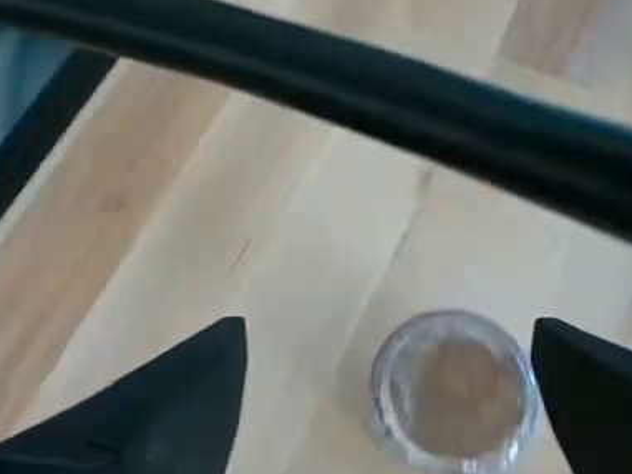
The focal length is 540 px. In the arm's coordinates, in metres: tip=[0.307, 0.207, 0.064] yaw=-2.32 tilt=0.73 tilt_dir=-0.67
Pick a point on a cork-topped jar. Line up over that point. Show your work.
Cork-topped jar: pixel (453, 390)
Where the gripper would land: (387, 382)
Offset right in the picture ≈ 0.023 m
Offset up in the picture ≈ -0.002 m
Picture right, in the arm's axes = (cos(yaw), sin(yaw)) = (cos(-2.32), sin(-2.32)) = (-0.681, -0.732)
Picture up, in the arm's axes = (-sin(yaw), cos(yaw)) = (0.732, -0.681)
Move = offset right * picture right + offset up * picture up = 0.023 * (-0.681, -0.732) + (-0.002) * (0.732, -0.681) = (-0.017, -0.015) m
New position = tip + move = (0.307, 0.207) + (-0.017, -0.015) = (0.290, 0.192) m
Distance to move = sqrt((-0.017)^2 + (-0.015)^2) = 0.023 m
Lined up already (within 0.02 m)? 0.023 >= 0.02, so no
